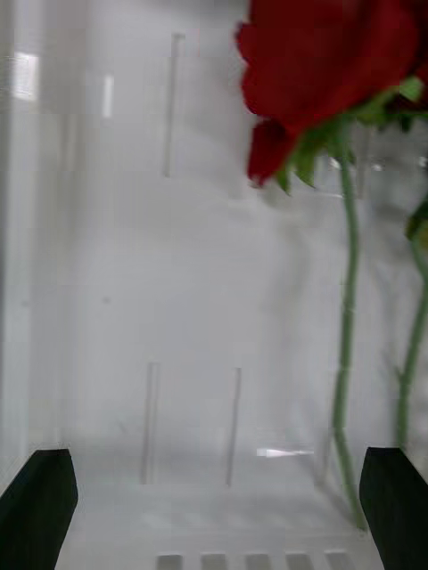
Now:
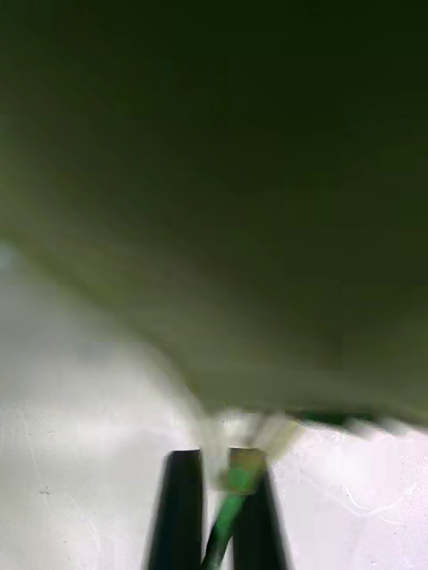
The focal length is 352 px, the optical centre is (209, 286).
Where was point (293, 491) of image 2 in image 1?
out of view
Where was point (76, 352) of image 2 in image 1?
out of view
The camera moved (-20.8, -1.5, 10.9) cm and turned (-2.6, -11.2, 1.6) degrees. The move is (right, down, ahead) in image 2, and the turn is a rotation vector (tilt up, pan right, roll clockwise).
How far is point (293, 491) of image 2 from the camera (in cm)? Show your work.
Same point in image 1: out of view, so can't triangulate
Depth by eye ≈ 11.7 cm
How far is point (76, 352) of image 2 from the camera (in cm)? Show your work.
Same point in image 1: out of view, so can't triangulate
Depth by eye ≈ 11.6 cm
